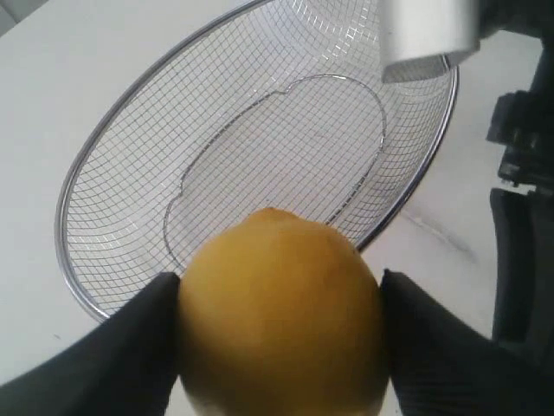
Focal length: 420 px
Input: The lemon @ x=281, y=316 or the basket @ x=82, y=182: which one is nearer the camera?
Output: lemon
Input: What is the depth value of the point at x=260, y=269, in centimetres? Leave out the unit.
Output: 9.4
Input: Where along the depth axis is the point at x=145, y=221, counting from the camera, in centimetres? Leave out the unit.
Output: 33.0
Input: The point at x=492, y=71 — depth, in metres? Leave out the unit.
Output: 0.353
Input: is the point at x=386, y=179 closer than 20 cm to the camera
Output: No.
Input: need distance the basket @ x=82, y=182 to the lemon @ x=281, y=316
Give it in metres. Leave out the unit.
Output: 0.250
